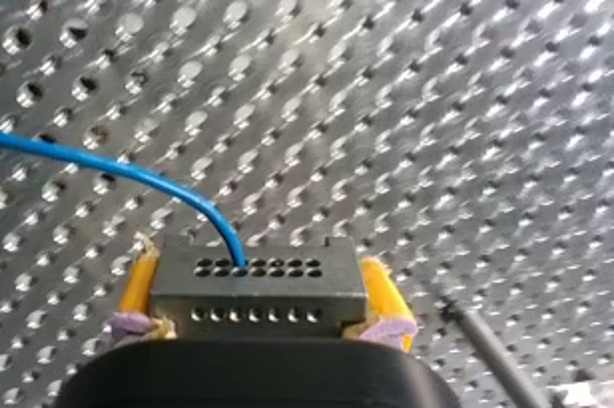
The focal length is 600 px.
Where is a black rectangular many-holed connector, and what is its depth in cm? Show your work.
Location: (288, 295)
Edge pixels: (152, 288), (363, 288)
Size in the image = 363 - 152 = 211 px
Actual size ~ 4.1 cm
Depth = focal length * actual size / size in the image = 600 * 4.1 / 211 = 11.7 cm
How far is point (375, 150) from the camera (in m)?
0.26
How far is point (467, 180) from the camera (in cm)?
27.4
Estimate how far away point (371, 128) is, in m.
0.26
